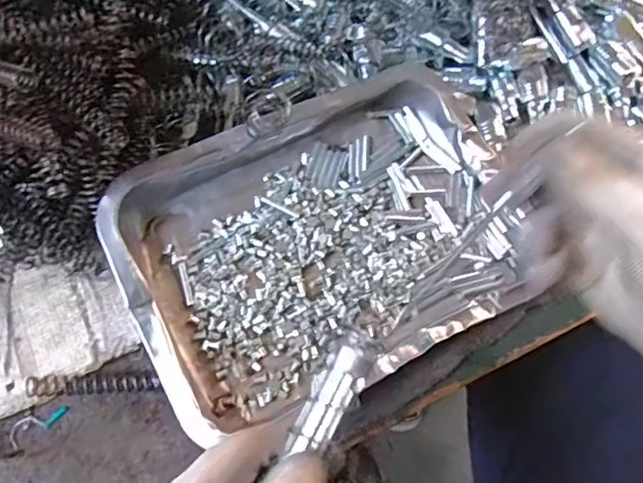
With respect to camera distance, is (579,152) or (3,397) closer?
(579,152)

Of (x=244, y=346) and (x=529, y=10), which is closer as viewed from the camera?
(x=244, y=346)

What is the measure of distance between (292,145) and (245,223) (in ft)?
0.217

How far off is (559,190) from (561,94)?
201mm

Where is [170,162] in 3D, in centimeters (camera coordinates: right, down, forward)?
(-9.7, -5.1, 35.7)

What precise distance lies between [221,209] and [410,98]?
0.155m

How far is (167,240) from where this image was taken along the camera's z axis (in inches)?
14.13

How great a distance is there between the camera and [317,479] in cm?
21.3

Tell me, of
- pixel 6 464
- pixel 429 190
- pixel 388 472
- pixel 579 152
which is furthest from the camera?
pixel 388 472

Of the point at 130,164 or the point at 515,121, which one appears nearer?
the point at 130,164

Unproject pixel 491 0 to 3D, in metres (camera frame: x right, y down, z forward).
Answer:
(0.126, -0.179, 0.416)

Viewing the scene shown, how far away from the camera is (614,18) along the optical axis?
0.422 metres

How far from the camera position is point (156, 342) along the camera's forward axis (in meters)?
0.314

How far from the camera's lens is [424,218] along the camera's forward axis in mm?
384

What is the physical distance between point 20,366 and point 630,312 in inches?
13.28

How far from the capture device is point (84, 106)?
310mm

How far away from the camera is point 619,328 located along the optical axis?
0.278m

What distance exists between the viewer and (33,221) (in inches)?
13.38

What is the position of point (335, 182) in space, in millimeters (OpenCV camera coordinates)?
(9, -41, 390)

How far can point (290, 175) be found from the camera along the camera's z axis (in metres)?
0.386

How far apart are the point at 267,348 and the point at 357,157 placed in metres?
0.148

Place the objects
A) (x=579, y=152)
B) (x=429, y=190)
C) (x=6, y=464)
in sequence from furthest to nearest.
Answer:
1. (x=429, y=190)
2. (x=6, y=464)
3. (x=579, y=152)
